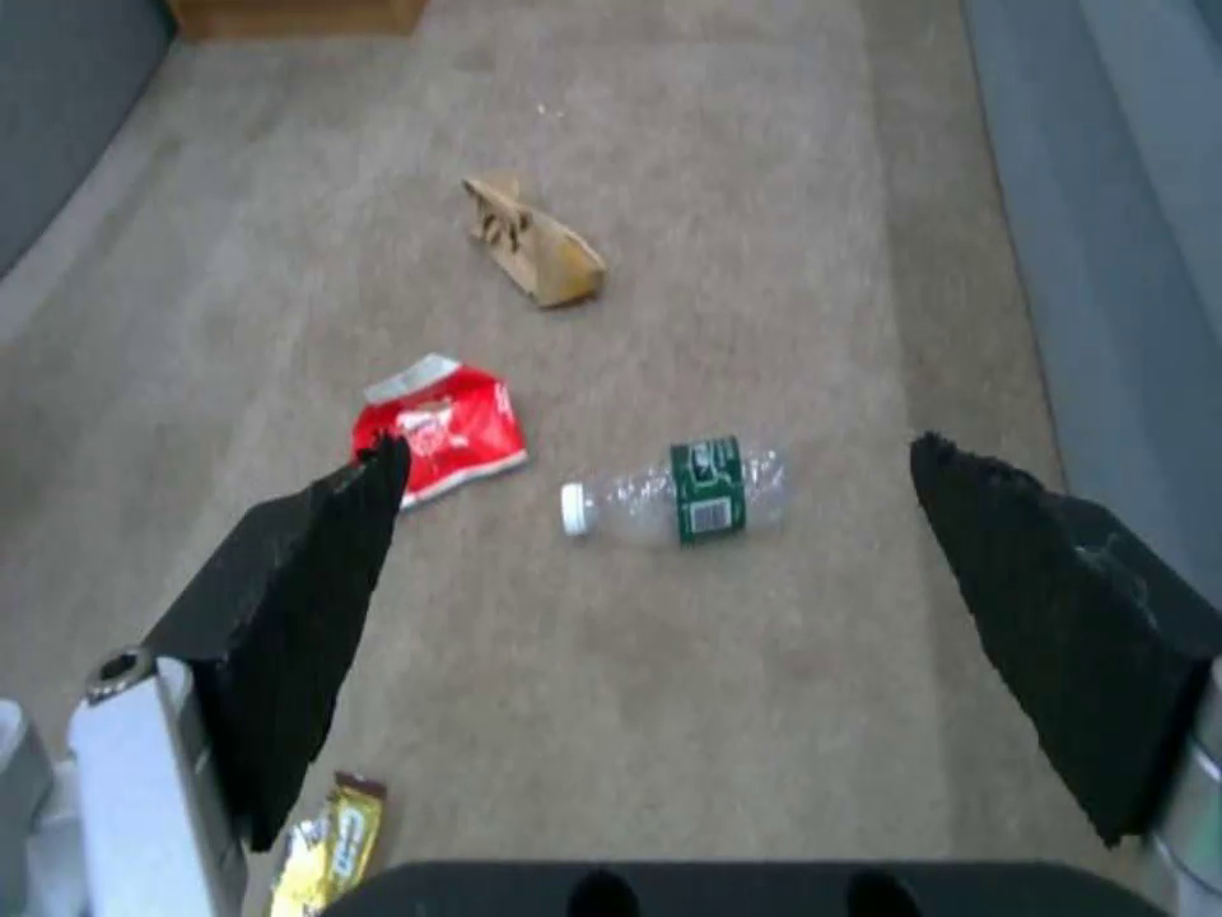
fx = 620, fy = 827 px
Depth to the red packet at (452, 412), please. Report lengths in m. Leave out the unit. 0.554
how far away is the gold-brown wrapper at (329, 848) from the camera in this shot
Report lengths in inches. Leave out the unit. 16.6
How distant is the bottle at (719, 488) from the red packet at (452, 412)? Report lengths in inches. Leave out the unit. 9.6
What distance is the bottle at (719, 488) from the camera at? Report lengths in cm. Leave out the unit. 47.5
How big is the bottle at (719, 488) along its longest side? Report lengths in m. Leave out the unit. 0.178
